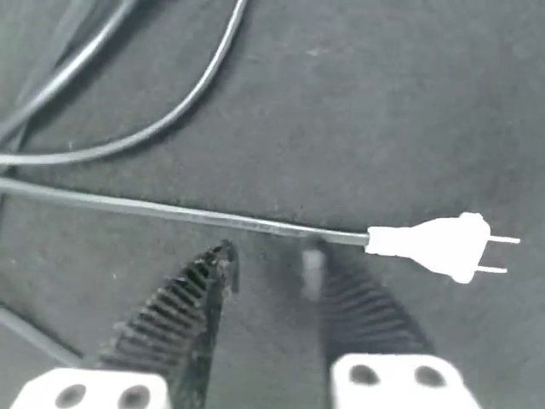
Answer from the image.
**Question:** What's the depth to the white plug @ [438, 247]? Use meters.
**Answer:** About 0.151 meters

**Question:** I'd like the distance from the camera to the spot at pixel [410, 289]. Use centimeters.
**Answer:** About 15.9 centimeters

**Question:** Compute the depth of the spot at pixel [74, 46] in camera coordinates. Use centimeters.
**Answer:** About 11.1 centimeters

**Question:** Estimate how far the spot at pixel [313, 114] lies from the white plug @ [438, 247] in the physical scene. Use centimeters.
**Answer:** About 7.4 centimeters

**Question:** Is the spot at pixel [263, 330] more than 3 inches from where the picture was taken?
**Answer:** Yes

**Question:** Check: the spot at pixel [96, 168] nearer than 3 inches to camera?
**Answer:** No

